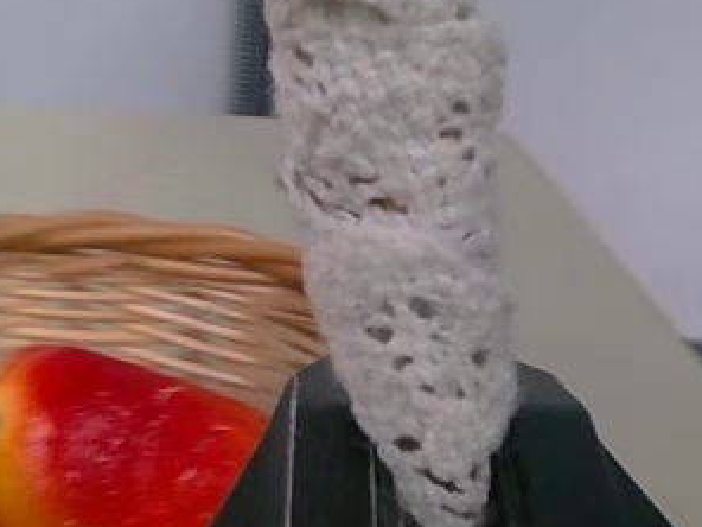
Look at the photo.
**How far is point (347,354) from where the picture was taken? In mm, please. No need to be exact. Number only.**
67

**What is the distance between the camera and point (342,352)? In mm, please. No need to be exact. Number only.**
67

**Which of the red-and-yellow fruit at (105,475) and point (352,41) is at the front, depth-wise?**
point (352,41)

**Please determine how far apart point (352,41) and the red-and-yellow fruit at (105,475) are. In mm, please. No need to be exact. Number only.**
145

